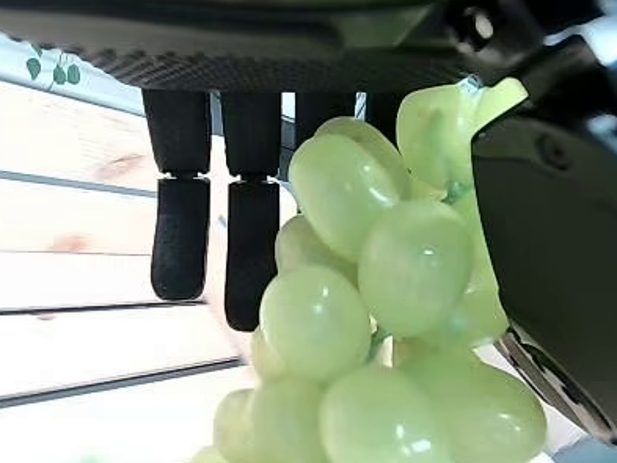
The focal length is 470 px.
**In this image, which is closer: the point at (457,424) or the point at (0,146)?
a: the point at (457,424) b: the point at (0,146)**
a: the point at (457,424)

**Which would the camera see as farther away: the point at (534,357) or the point at (201,22)?
a: the point at (534,357) b: the point at (201,22)**
a: the point at (534,357)

**20 inches: is the point at (27,386) farther than that from the camera?
a: Yes b: No**
b: No

**Say whether the point at (388,182) is located less than 1.7 inches from the camera that shot this.
a: Yes b: No**
b: No

**Please report the distance between the lens and the point at (71,233).
a: 15 inches b: 9 inches**
a: 15 inches

